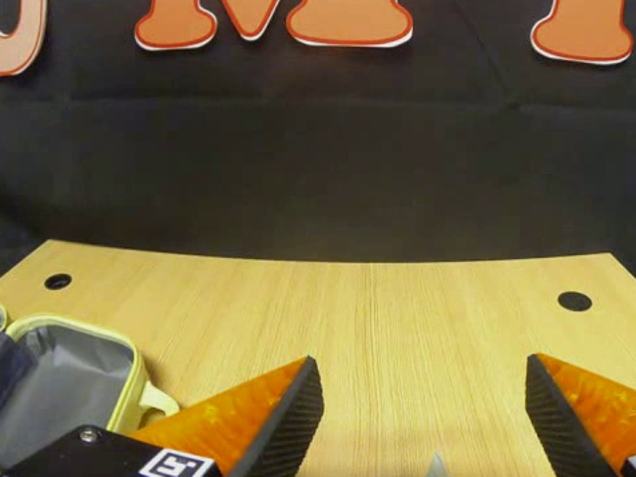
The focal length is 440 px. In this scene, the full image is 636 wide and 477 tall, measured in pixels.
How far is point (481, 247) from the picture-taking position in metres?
0.640

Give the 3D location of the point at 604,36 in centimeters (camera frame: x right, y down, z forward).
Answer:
(36.6, -29.4, 41.4)

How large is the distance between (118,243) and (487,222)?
62.3cm

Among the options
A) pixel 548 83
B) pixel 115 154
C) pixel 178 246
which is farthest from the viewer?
pixel 178 246

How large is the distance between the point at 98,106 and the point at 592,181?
751mm

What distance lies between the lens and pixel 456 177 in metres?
0.566

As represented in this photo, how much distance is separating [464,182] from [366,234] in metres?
0.170

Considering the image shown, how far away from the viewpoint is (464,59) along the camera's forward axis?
461 millimetres

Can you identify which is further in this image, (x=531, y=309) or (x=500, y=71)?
(x=531, y=309)

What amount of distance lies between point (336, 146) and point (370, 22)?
0.189 metres

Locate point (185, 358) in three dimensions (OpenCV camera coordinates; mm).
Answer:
(-170, 171, 505)

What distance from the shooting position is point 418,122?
1.710 feet

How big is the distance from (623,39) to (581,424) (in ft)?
1.908

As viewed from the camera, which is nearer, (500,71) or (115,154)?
(500,71)

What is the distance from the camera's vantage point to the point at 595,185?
0.547m

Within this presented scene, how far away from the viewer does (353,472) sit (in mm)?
354

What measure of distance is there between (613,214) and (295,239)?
51.2cm

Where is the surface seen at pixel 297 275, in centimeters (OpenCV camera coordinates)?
(-3.3, 6.5, 66.5)

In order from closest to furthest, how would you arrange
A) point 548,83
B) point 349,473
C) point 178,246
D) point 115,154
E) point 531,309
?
point 349,473, point 548,83, point 531,309, point 115,154, point 178,246

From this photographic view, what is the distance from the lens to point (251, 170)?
0.596 meters

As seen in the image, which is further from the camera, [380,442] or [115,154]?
[115,154]

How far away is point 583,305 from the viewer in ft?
1.729

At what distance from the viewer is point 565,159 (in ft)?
1.733
